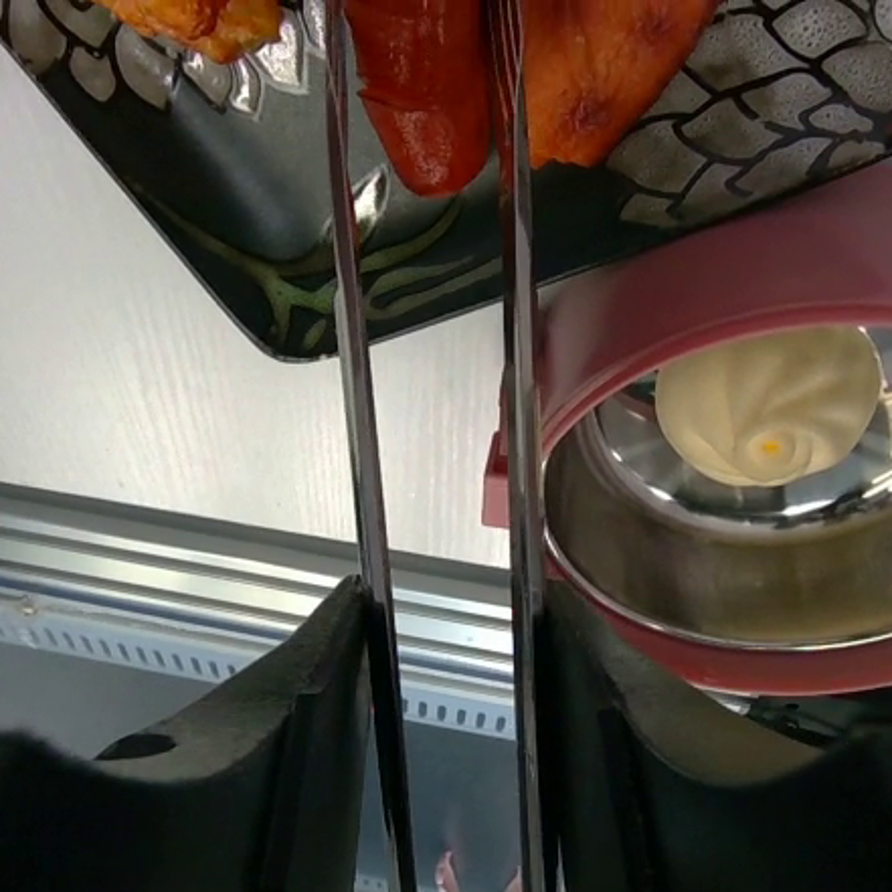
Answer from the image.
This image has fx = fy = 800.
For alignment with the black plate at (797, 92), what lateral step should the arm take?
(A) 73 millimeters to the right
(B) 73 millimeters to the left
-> (A) 73 millimeters to the right
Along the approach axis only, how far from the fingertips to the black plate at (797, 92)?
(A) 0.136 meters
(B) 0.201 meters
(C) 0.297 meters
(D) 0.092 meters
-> (D) 0.092 meters
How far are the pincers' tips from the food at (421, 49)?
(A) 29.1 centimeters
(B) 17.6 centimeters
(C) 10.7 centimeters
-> (C) 10.7 centimeters
